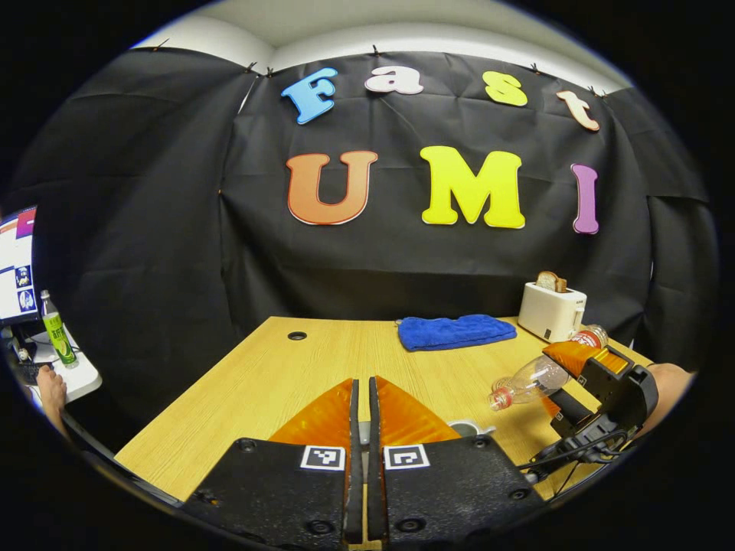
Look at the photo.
How far off is the wooden table @ (x=260, y=383) from whoever took this picture in m? Use a full sentence.
Along the camera's viewing axis, the wooden table @ (x=260, y=383) is 0.39m out.

At which pixel can you see the blue towel, and how far away, in m?
(x=455, y=331), 0.60m

What's the range from the camera to the white toaster in m? Tell me briefly.
The scene depth at the white toaster is 0.51m.

